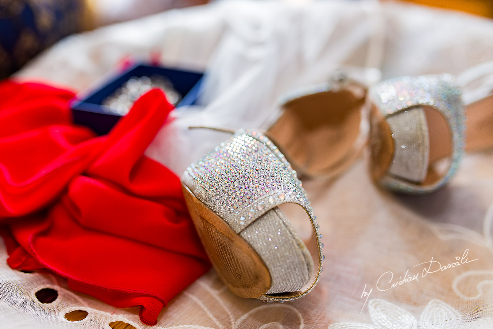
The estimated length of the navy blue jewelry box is 12.6 centimeters.
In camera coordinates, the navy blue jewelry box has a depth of 41.3 centimeters.
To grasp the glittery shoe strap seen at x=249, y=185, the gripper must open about 5.3 centimeters.
